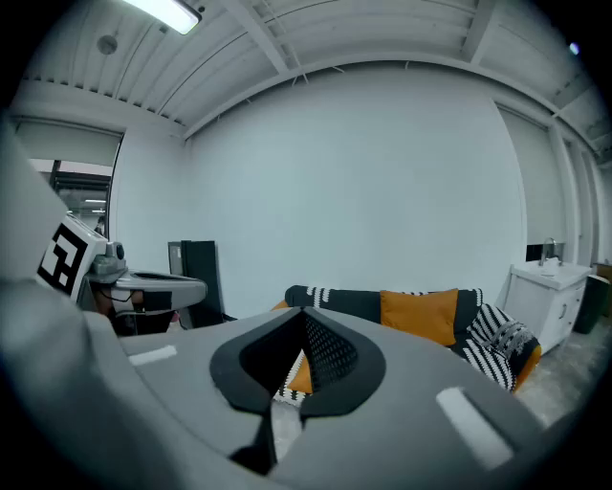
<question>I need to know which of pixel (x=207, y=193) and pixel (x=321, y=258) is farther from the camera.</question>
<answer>Pixel (x=207, y=193)</answer>
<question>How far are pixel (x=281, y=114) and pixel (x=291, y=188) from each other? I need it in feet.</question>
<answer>2.7 ft</answer>
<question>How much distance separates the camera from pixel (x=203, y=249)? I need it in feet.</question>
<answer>4.4 ft</answer>
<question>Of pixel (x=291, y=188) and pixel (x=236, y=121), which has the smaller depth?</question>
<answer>Pixel (x=291, y=188)</answer>
